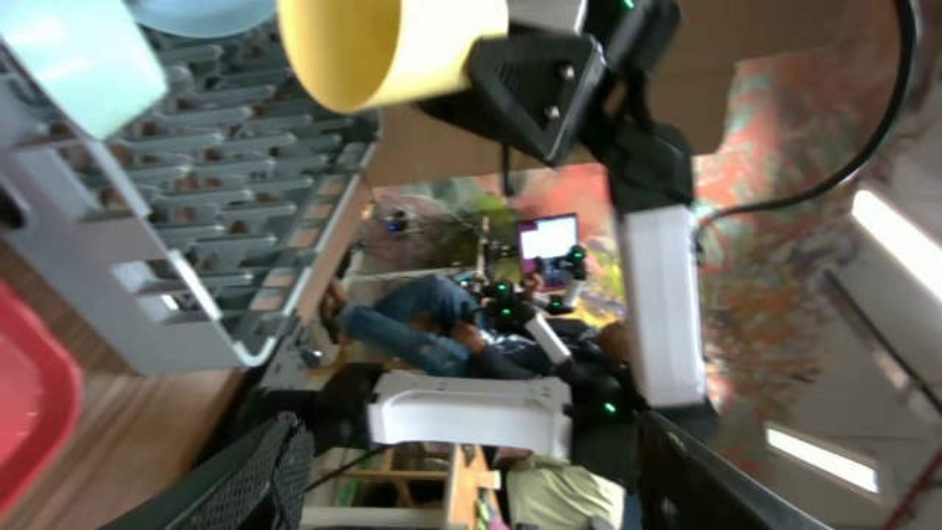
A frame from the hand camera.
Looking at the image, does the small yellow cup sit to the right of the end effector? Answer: no
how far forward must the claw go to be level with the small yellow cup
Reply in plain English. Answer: 154 mm along the approach axis.
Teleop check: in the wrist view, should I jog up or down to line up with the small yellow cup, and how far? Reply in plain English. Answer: That's 65 mm up, gripper frame.
